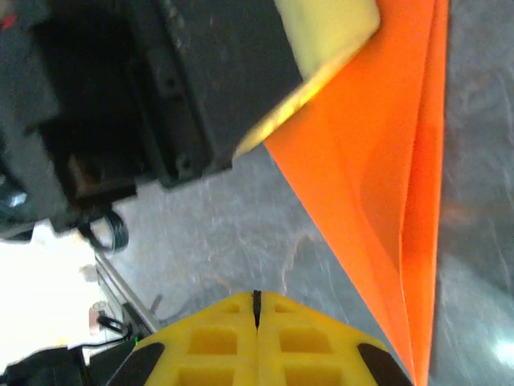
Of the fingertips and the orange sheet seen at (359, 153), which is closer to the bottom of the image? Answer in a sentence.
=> The fingertips are nearer the bottom of the image than the orange sheet seen at (359, 153).
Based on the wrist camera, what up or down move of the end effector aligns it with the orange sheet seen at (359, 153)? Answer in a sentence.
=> The gripper's vertical error to the orange sheet seen at (359, 153), expressed in its own frame, is 34 mm up.
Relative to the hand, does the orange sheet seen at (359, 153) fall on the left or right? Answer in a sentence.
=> Aligning the TCP with the orange sheet seen at (359, 153) requires a shift to the right.
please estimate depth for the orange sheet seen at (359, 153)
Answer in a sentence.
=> The camera sees the orange sheet seen at (359, 153) at a depth of 117 mm.
